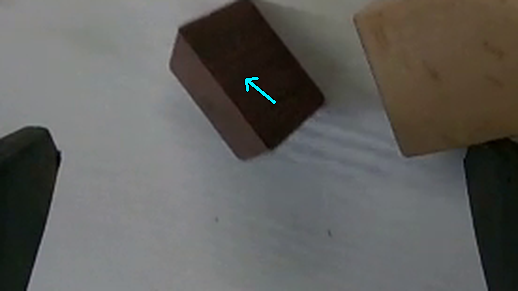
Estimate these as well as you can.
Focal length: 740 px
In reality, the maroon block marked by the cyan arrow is 2.9cm wide.
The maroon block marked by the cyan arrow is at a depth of 14.7cm.
